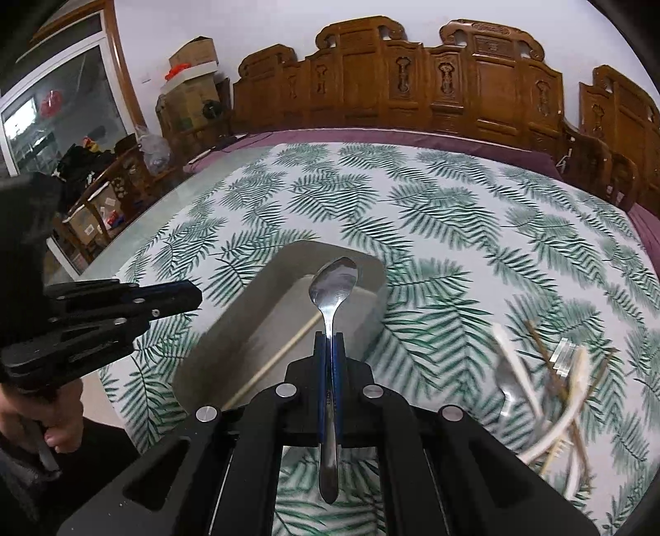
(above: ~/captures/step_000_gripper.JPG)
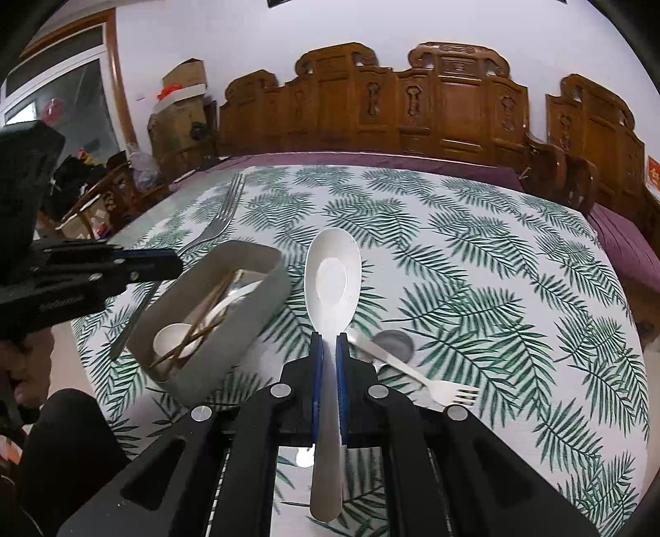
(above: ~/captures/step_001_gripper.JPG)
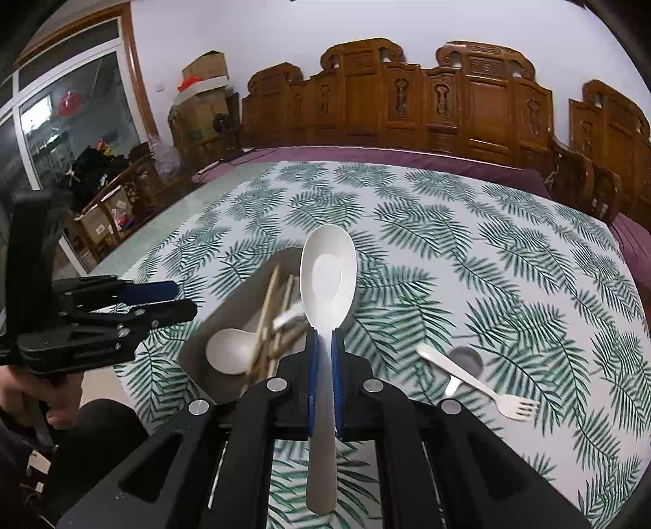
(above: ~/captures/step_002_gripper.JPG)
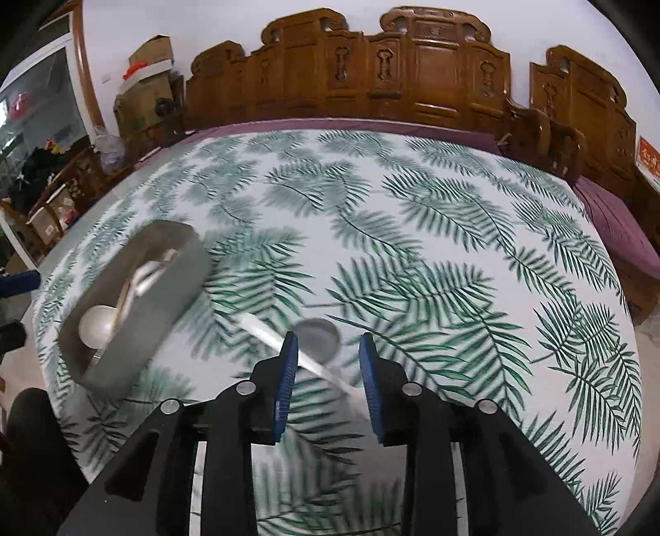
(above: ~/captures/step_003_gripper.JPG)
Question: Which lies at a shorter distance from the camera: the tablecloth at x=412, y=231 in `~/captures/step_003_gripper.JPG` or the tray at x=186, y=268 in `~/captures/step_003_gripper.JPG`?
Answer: The tray is closer to the camera.

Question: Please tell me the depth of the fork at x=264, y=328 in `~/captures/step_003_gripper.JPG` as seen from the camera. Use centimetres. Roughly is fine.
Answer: The fork at x=264, y=328 in `~/captures/step_003_gripper.JPG` sits about 21 cm away.

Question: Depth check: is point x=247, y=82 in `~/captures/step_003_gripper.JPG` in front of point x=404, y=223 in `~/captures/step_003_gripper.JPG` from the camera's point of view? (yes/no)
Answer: No.

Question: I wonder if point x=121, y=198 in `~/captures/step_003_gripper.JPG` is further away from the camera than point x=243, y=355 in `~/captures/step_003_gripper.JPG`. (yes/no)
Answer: Yes.

